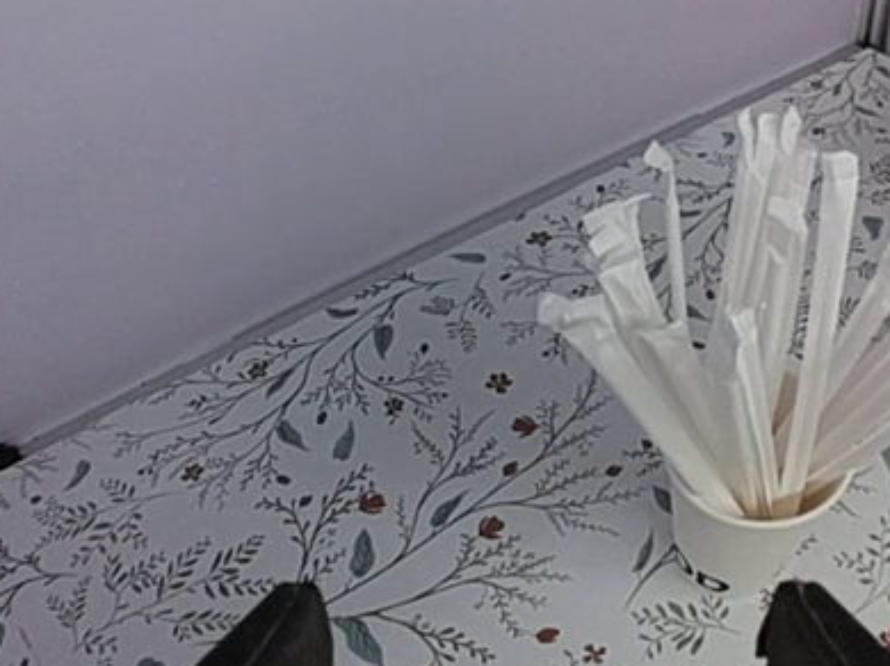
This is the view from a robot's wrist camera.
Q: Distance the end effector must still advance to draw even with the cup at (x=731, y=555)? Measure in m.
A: 0.170 meters
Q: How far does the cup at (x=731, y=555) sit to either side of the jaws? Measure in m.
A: 0.084 meters to the right
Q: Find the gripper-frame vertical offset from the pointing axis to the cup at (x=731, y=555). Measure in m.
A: 0.187 meters down
